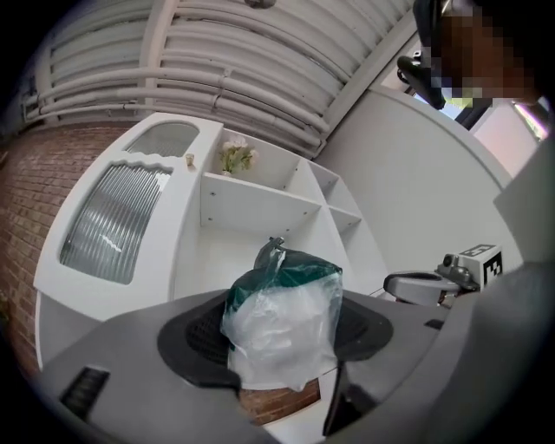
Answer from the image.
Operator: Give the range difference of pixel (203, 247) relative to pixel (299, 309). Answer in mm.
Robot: The gap is 358 millimetres.
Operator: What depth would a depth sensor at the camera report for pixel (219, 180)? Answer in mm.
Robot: That's 310 millimetres.
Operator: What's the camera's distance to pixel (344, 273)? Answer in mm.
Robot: 336 millimetres.
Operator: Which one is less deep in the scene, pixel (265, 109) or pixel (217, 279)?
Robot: The closer one is pixel (217, 279).
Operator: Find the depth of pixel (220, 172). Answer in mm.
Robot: Close to 469 millimetres.
